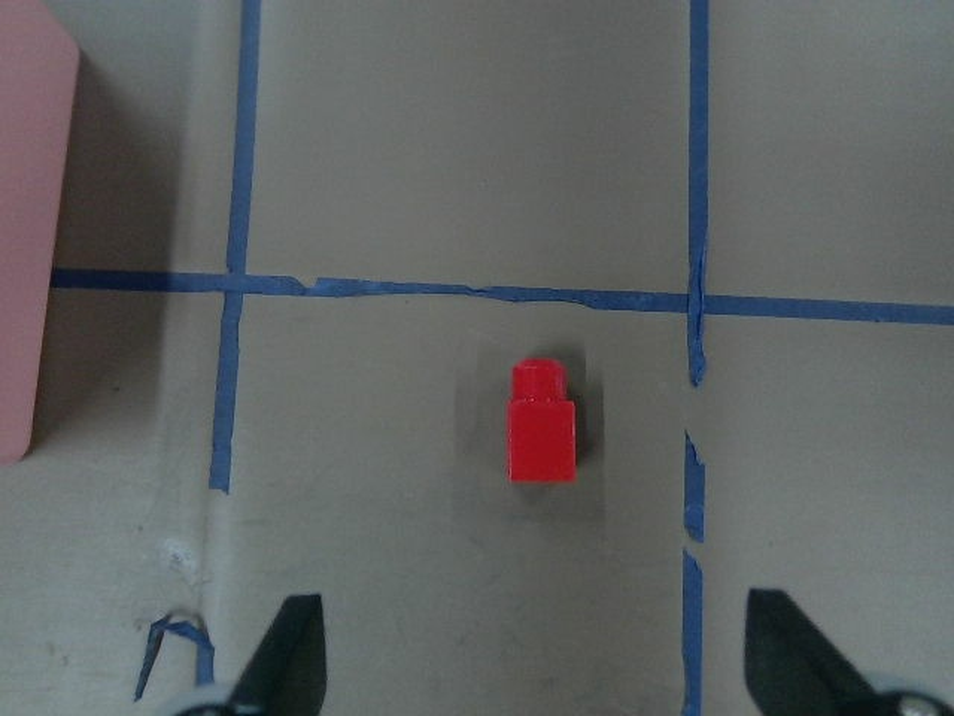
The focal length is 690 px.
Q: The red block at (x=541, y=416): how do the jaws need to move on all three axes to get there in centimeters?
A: right: 1.6 cm / up: 1.3 cm / forward: 16.1 cm
